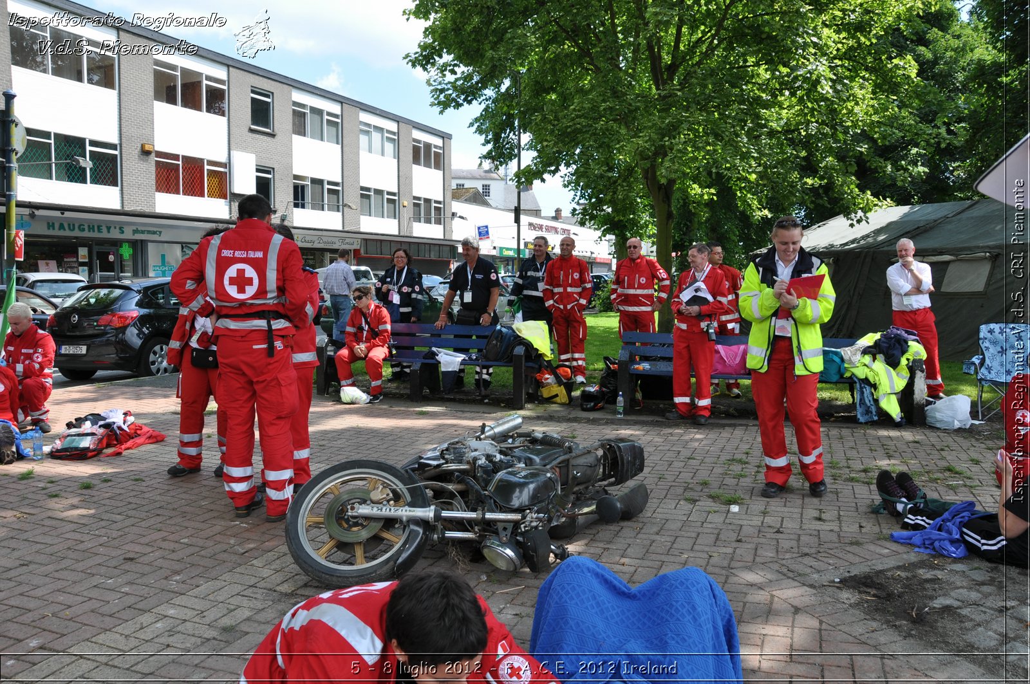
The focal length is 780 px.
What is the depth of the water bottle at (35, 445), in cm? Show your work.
Edges: (33, 425), (34, 459)
Actual span ~ 31.5 cm
Span in the image = sqrt((34 - 33)**2 + (459 - 425)**2) = 34 px
Depth = focal length * actual span / span in the image = 780 * 31.5 / 34 = 722.6 cm
